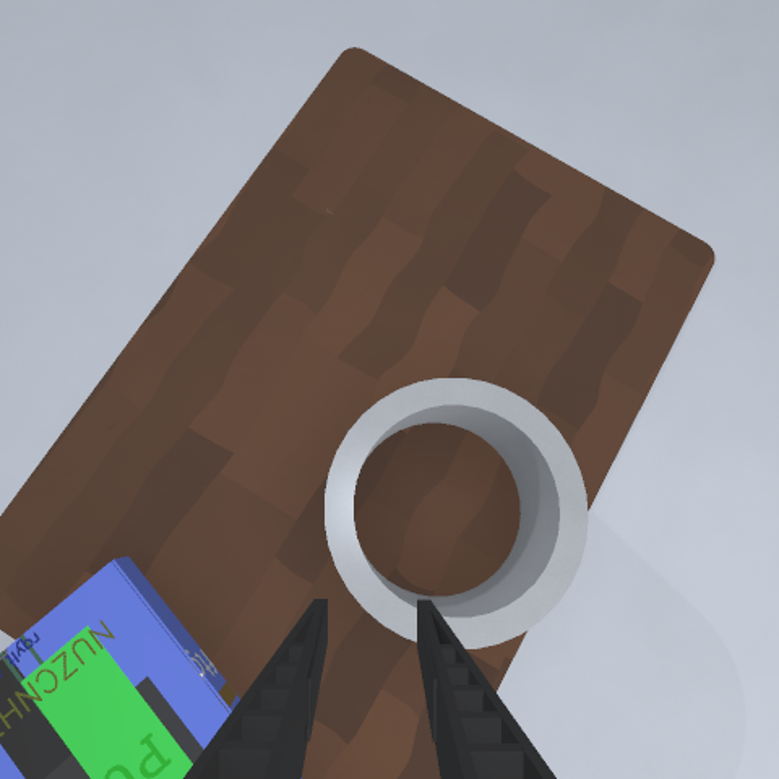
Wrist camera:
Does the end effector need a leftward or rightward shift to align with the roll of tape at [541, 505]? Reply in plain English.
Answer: From the hand's current position, the roll of tape at [541, 505] is to the right.
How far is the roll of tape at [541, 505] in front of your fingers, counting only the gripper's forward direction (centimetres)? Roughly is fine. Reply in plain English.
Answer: Moving straight along its axis, the tool tip reaches the level of the roll of tape at [541, 505] after 8 cm.
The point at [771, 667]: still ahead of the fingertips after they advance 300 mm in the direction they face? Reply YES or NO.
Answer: NO.
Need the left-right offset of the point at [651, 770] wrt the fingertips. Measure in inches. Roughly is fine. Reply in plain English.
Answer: The lateral offset of the point at [651, 770] from the gripper fingertips is 5 in right.
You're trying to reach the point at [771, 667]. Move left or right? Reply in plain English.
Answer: To center on the point at [771, 667], the arm must translate right.
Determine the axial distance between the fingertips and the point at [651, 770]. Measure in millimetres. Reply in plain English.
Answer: In the gripper's forward direction, the gap from the tips to the point at [651, 770] measures 91 mm.
